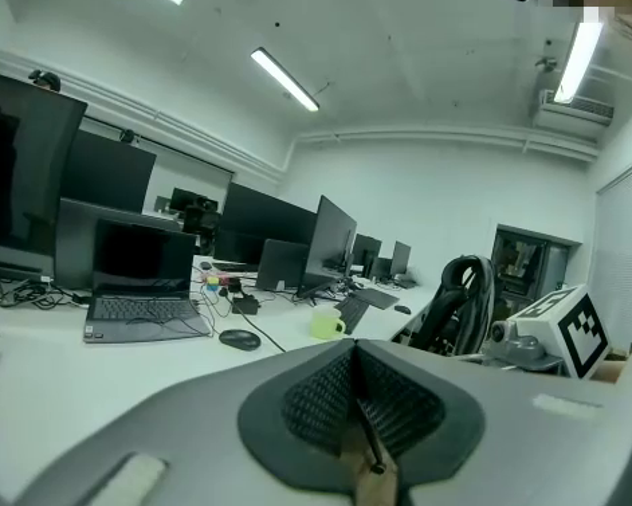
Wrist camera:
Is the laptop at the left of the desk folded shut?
No, it's open.
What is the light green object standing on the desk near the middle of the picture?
It is a mug.
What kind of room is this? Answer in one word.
Office
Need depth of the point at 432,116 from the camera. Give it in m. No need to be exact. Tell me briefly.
It's roughly 2.3 m from the lens.
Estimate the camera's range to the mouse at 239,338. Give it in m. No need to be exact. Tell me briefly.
That's 0.5 m.
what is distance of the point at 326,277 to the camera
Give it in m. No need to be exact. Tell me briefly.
The depth is 0.9 m.
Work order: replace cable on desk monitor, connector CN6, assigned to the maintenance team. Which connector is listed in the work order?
The work order lists connector CN6.
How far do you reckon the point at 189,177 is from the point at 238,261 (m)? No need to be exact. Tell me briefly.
approx 2.9 m
